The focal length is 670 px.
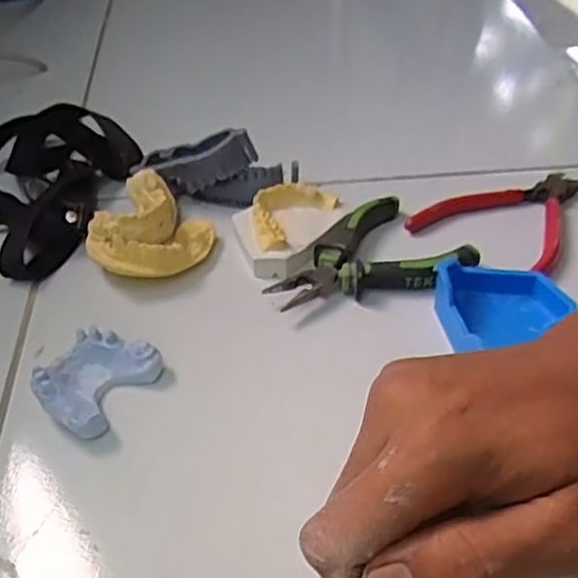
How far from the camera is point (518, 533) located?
0.630 ft

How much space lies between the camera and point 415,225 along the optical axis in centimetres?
41.8

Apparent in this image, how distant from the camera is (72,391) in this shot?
0.319 m

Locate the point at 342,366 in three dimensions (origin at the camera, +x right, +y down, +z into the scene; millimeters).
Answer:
(29, 44, 356)

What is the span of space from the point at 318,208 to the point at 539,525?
0.263 meters

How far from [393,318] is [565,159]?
227.7 cm

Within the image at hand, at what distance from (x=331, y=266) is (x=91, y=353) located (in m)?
0.137

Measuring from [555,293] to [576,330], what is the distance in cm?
9.0

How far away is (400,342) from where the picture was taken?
35.8 centimetres

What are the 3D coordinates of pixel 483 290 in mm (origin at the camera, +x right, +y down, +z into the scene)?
(107, 4, 368)

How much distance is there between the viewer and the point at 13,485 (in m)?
0.285

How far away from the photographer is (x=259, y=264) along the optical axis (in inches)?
15.33

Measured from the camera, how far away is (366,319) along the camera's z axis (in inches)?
14.40

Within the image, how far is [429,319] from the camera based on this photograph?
36.4 cm

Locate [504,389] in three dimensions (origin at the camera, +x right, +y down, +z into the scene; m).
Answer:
(0.072, 0.035, 0.220)

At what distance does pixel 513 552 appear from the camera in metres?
0.190

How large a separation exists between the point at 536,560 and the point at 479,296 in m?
0.194
